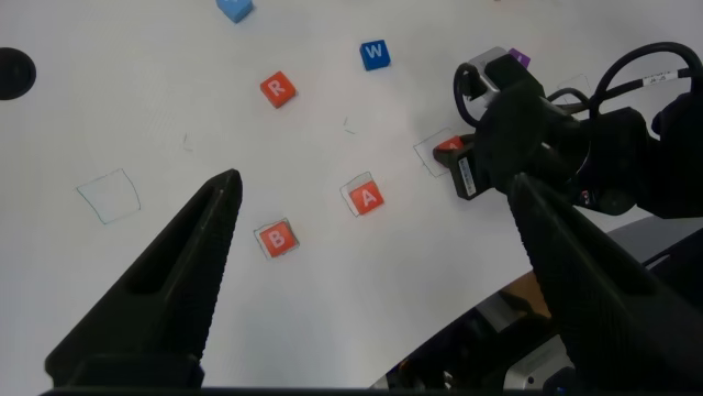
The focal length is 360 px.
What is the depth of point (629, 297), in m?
0.072
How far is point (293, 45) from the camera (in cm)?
43.3
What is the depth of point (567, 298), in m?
0.086
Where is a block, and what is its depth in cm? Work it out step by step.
Position in the image: (375, 50)
Edges: (372, 42), (378, 68)
Apparent size = √((378 − 372)² + (68 − 42)²) = 27 px
Actual size ≈ 3.2 cm
Depth = focal length × actual size ÷ apparent size = 360 × 3.2 ÷ 27 = 42.7 cm
